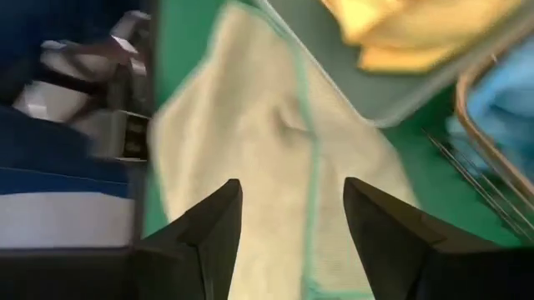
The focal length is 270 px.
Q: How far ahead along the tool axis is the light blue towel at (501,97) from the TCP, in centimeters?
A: 5.4 centimeters
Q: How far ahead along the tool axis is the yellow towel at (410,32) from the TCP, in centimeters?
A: 11.6 centimeters
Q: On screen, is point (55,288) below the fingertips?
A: Yes
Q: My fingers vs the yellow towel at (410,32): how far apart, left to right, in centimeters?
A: Right 9.5 centimeters
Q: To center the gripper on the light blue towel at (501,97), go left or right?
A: Right
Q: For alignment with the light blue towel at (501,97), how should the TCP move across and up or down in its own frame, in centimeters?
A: Right 12.1 centimeters, up 3.1 centimeters
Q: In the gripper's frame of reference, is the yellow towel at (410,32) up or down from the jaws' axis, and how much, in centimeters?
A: Up 6.7 centimeters
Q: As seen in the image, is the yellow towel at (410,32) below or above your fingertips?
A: Above
